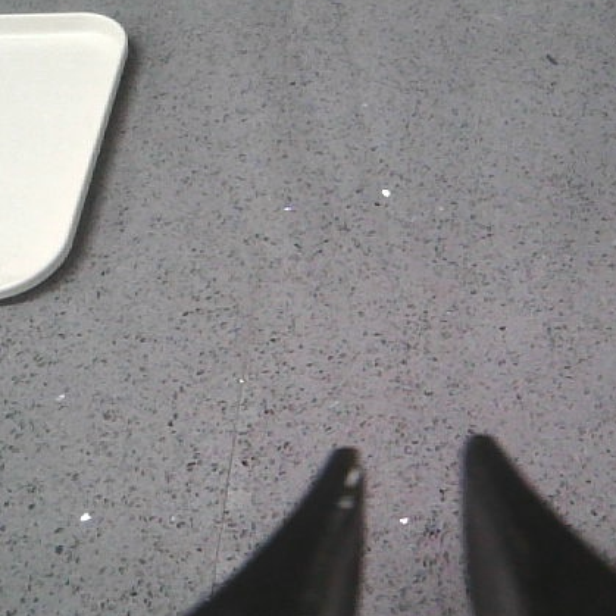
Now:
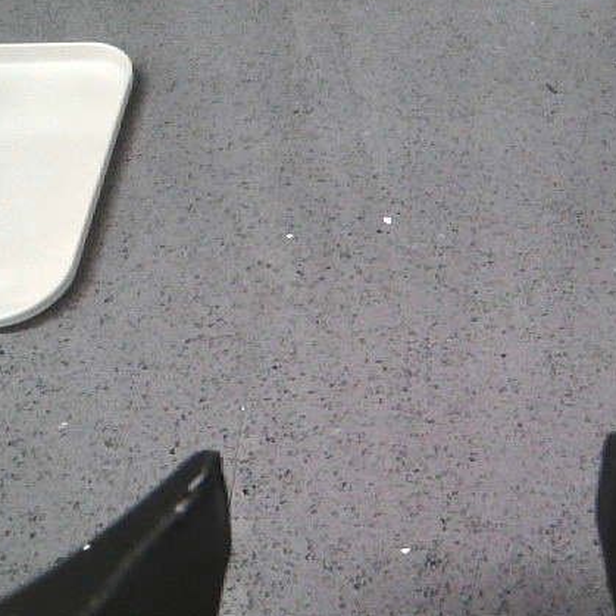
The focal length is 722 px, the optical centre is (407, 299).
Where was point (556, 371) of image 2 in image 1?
[555, 343]
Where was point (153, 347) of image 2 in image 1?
[151, 320]
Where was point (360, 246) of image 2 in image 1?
[359, 219]
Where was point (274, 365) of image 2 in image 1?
[272, 338]
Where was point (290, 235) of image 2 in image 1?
[288, 208]
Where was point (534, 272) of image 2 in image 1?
[534, 245]
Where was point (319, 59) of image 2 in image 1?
[316, 30]
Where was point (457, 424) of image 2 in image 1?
[456, 396]
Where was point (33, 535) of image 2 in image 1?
[31, 507]
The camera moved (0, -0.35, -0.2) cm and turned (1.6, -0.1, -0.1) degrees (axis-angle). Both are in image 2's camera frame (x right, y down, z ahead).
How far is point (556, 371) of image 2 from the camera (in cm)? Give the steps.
Match in image 1: (555, 343)
Lens distortion: small
Corrected for the turn = (555, 343) rotated by (-1.6, 0.1, 0.1) degrees = (557, 364)
Shift in y = 364 - 371 = -7 px, too small to triangulate
Depth: about 33.8 cm
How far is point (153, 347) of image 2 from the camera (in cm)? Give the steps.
Match in image 1: (151, 320)
Lens distortion: small
Corrected for the turn = (151, 320) rotated by (-1.6, 0.1, 0.1) degrees = (152, 340)
Shift in y = 340 - 347 = -7 px, too small to triangulate
Depth: about 34.6 cm
